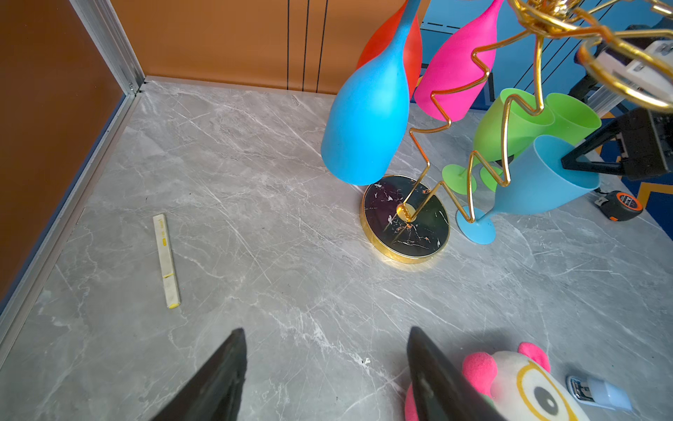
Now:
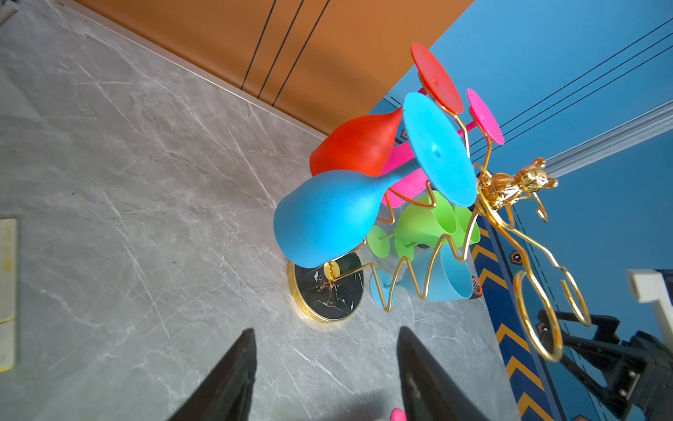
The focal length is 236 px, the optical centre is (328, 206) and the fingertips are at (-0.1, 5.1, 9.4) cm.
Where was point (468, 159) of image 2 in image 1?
out of view
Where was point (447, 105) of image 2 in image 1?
out of view
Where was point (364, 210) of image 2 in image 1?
[388, 87]
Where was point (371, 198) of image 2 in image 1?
[390, 69]
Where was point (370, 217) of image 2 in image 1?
[397, 93]
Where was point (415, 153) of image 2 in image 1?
out of view
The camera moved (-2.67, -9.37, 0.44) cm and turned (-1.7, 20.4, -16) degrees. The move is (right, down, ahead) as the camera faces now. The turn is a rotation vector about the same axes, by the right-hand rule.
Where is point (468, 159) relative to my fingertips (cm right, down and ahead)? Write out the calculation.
In image 1: out of view, so can't triangulate
Estimated depth ≈ 16.9 cm
Right of the camera ≈ 10.0 cm
Down from the camera ≈ -3.2 cm
From the fingertips = (right, down, depth) − fingertips = (10.0, -3.2, 16.9) − (-0.1, 5.1, 9.4) = (10.1, -8.3, 7.5) cm
Would the fingertips close on that exact spot? no
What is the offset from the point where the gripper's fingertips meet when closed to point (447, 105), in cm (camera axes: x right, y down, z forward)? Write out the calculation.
In image 1: out of view, so can't triangulate
Estimated depth ≈ 21.0 cm
Right of the camera ≈ 10.6 cm
Down from the camera ≈ -8.4 cm
From the fingertips = (right, down, depth) − fingertips = (10.6, -8.4, 21.0) − (-0.1, 5.1, 9.4) = (10.7, -13.5, 11.6) cm
Would the fingertips close on that exact spot? no
